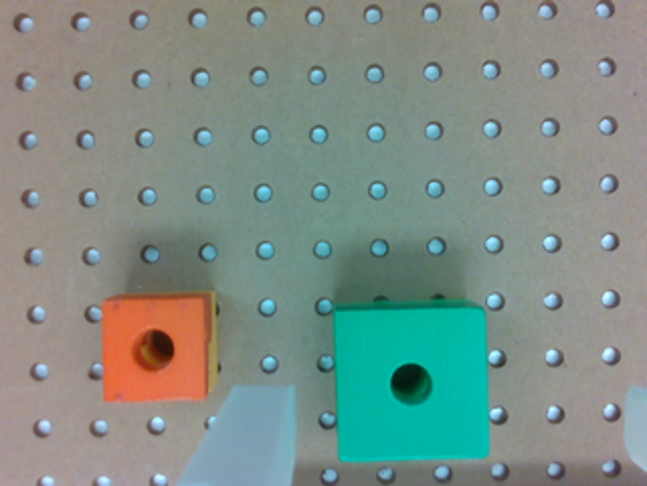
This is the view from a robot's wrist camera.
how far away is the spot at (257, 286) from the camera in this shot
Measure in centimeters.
About 27.4 cm.
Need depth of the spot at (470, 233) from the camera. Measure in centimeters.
About 27.4 cm.
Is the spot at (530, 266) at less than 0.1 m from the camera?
No.
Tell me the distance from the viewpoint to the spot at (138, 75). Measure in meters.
About 0.272 m.
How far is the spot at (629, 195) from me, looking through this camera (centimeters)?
About 27.4 cm.
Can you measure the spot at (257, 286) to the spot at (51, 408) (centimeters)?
About 10.5 cm.
